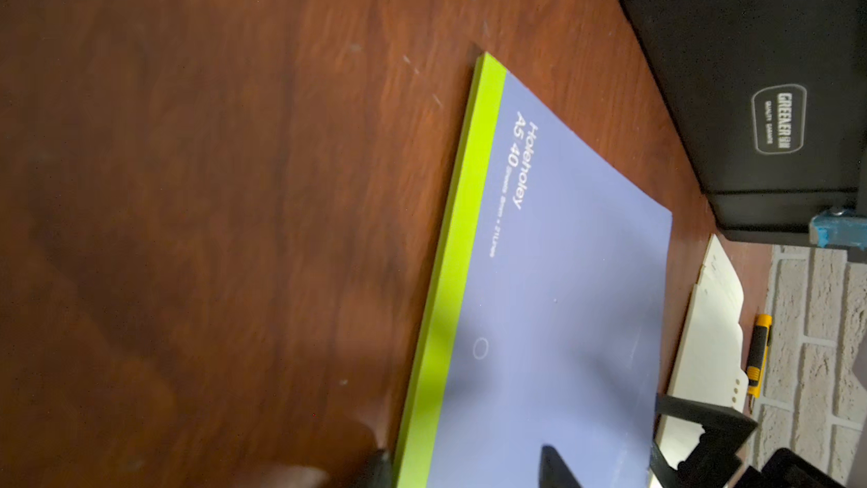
Depth-wise, along the approach, the notebook lies in front of the fingers by 0.042 meters.
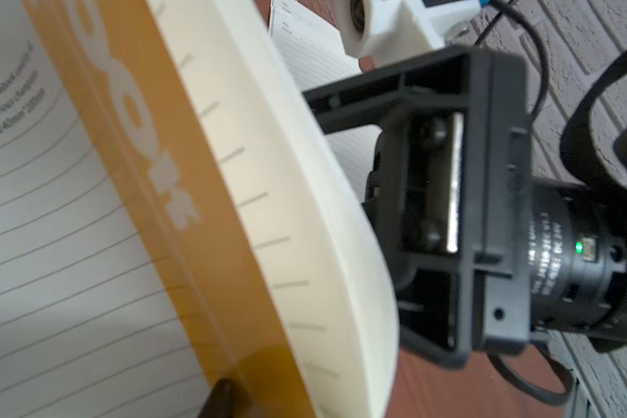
Depth-wise, along the approach, the lined page located at <47, 386> lies in front of the fingers by 0.015 meters.
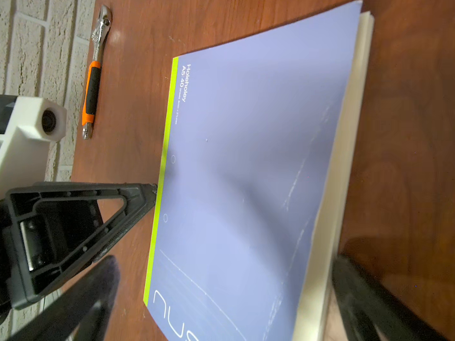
Depth-wise, along the approach, the notebook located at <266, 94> lies in front of the fingers by 0.062 meters.
